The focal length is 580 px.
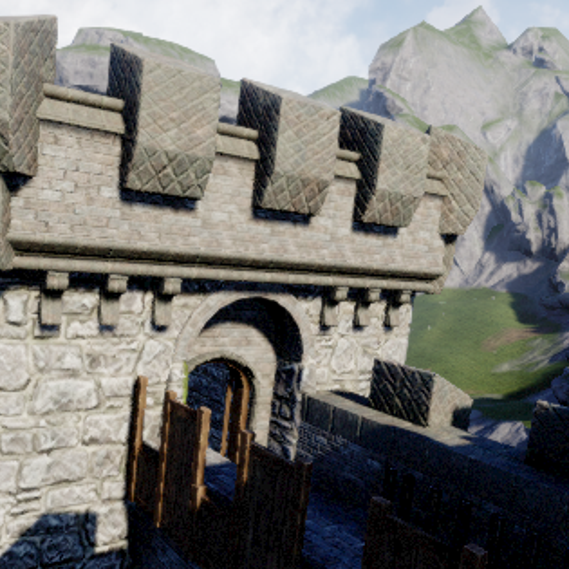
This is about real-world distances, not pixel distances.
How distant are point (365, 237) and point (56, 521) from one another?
796 cm

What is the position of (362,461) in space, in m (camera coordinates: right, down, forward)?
(1.35, 3.27, 10.91)

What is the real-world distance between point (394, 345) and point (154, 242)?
7.09 m

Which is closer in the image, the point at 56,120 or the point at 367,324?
the point at 56,120

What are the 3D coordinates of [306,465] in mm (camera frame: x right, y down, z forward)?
(208, 2001, 6435)

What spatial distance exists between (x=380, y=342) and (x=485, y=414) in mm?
46035

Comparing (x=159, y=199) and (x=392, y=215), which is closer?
(x=159, y=199)

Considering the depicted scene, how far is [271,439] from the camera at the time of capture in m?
12.7

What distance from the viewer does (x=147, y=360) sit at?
9744 mm

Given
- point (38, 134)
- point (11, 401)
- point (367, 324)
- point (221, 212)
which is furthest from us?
point (367, 324)

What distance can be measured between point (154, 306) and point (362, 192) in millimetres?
4717

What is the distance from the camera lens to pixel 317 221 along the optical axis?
11346 mm

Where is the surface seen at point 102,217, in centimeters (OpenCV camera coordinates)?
(-276, -101, 842)

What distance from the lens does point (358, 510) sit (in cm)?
1077

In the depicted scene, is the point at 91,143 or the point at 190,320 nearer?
the point at 91,143

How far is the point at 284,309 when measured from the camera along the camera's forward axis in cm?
1173

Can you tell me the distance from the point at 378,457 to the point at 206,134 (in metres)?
6.33

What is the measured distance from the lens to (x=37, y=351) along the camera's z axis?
27.6ft

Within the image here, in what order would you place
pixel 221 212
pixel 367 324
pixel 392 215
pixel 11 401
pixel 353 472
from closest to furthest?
1. pixel 11 401
2. pixel 221 212
3. pixel 353 472
4. pixel 392 215
5. pixel 367 324

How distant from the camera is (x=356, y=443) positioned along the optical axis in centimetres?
1102

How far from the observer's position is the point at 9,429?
822cm

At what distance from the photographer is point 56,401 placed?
8.70 metres

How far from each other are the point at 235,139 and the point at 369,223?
3.38 m
